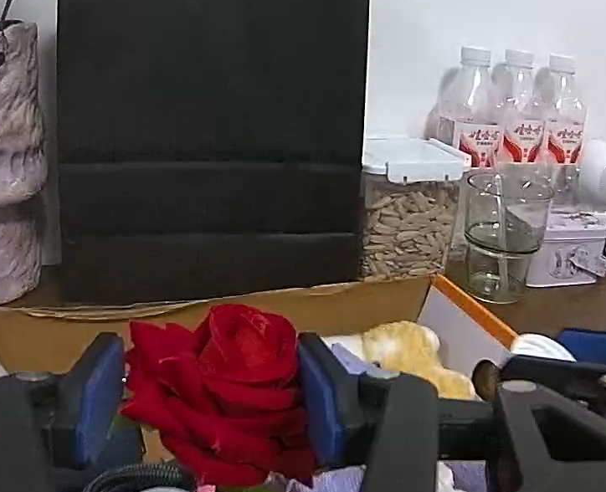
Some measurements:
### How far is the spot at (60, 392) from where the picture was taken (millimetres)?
Roughly 104mm.

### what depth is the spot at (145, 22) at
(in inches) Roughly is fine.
Roughly 18in.

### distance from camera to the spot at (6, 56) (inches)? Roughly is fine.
Roughly 17in.

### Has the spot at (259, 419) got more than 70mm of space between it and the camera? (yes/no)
Yes.

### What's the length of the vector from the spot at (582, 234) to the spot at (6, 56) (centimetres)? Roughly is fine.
Roughly 57cm.

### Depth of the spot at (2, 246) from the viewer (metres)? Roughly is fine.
Roughly 0.49m.

